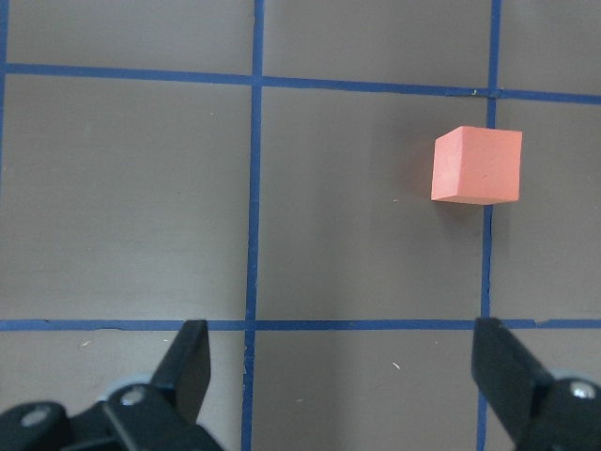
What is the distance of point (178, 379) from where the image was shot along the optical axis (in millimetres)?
108

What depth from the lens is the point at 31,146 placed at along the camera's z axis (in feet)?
1.366

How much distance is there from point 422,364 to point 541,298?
0.147 meters

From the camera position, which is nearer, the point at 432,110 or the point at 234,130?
the point at 234,130

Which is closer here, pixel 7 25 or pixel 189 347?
pixel 189 347

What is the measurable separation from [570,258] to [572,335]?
82 mm

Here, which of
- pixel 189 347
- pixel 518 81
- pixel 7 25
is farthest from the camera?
pixel 518 81

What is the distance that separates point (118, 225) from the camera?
0.421 metres

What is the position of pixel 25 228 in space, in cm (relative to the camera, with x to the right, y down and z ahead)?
(-26.3, 0.1, 41.2)

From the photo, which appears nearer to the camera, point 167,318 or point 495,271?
point 167,318

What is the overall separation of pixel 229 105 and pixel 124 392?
0.375m

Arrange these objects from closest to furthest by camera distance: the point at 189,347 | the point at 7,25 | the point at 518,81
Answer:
the point at 189,347, the point at 7,25, the point at 518,81

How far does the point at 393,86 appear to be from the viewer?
457mm

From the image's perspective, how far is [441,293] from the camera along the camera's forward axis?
44.9cm

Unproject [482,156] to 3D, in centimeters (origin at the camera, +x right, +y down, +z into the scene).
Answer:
(16.4, -6.5, 39.8)

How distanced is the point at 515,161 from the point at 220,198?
281 millimetres

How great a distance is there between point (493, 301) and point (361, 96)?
0.254 meters

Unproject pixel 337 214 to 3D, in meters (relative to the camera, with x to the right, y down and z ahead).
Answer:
(0.035, -0.013, 0.443)

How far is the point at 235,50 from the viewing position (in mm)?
438

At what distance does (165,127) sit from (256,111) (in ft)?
0.299

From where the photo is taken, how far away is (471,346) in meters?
0.447

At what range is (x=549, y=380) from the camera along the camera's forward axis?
10.3 cm

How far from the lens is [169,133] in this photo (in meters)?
0.429
